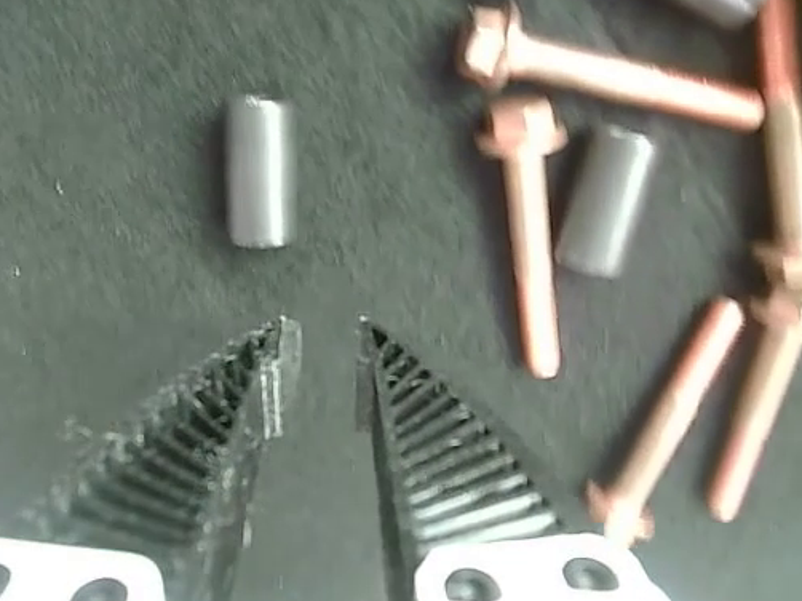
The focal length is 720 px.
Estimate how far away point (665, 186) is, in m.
0.182
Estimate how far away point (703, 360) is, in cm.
19.2
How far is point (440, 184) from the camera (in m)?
0.181
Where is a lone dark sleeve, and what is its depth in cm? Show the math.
Location: (261, 170)
Edge pixels: (260, 95), (260, 248)
Size in pixels = 248 - 95 = 153 px
Actual size ≈ 3.7 cm
Distance = focal length × actual size / size in pixels = 720 × 3.7 / 153 = 17.4 cm
